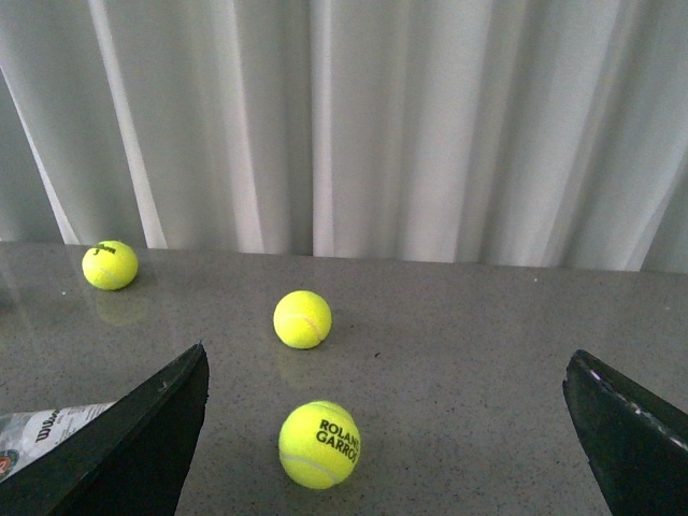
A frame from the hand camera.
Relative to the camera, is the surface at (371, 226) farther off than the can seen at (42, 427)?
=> Yes.
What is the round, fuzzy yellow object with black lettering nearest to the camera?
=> A tennis ball
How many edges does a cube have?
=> Twelve edges
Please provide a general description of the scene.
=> Several round, bright yellow-green objects rest on a dark, speckled surface in front of a pale grey curtain. A shiny, light-coloured item with dark lettering is partly visible at the left. Two dark gripper fingers extend into view from the left and right sides.
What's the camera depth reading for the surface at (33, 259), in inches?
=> 26.3 in.
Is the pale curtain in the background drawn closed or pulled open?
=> Drawn closed
